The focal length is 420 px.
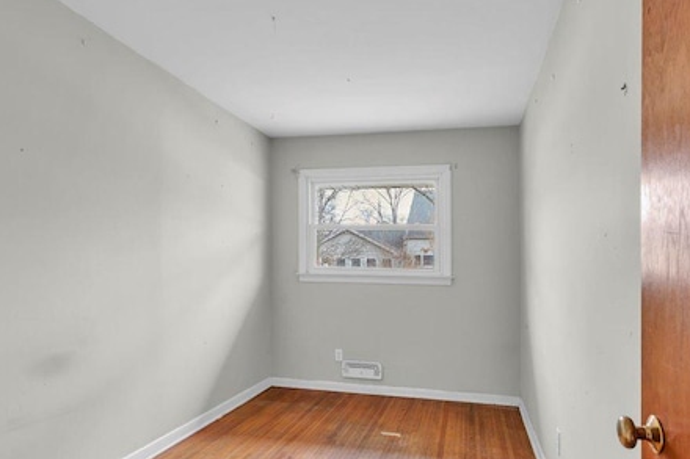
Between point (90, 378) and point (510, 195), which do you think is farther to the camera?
point (510, 195)

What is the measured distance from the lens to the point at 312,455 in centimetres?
254

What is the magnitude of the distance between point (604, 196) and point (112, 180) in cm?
236

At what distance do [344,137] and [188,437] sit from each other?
9.13ft

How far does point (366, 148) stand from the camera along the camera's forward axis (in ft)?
13.0

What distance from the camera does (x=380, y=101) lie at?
10.4 ft

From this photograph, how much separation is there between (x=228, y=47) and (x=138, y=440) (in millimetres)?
2324

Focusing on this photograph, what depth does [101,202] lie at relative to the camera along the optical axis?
2334 mm

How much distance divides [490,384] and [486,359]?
0.22m

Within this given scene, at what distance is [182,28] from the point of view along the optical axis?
233cm

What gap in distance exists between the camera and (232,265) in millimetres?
3503

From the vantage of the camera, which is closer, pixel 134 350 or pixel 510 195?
pixel 134 350

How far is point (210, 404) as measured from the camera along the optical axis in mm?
3127

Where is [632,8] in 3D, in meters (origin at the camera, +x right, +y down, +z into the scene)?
(0.73, -0.55, 1.07)

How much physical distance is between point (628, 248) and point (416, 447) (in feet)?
6.87

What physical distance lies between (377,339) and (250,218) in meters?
1.57

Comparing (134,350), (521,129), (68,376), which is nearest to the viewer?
(68,376)

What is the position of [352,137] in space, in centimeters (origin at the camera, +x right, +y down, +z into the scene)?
(8, -84, 401)

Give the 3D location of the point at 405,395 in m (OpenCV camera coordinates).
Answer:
(0.55, 1.50, 3.64)

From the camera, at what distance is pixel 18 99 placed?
1.97m

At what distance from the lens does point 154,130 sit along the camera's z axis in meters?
2.73

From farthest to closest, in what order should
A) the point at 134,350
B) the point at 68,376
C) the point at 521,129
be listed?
the point at 521,129, the point at 134,350, the point at 68,376

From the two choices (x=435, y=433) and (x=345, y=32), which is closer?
(x=345, y=32)
